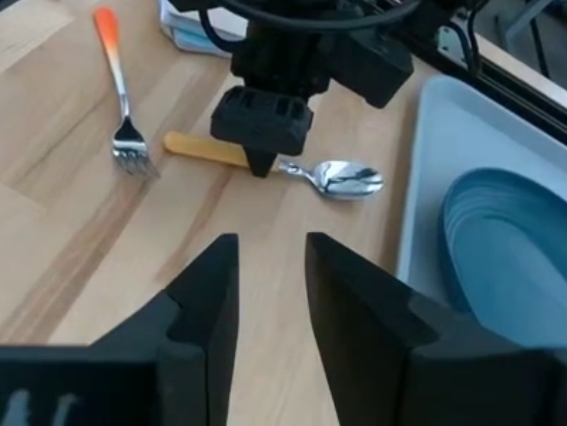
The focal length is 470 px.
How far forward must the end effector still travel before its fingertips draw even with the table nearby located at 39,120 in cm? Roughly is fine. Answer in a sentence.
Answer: The forward distance from the fingertips along the gripper's pointing direction to the table nearby located at 39,120 is 22 cm.
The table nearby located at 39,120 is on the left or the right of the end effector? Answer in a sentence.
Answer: To line up with the table nearby located at 39,120, the gripper must shift left.
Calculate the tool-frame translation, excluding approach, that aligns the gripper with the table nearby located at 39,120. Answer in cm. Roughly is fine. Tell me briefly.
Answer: You'd move 14 cm left and 2 cm down.
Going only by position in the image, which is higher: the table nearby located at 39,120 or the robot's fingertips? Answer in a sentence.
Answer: In the image, the table nearby located at 39,120 appears higher than the robot's fingertips.
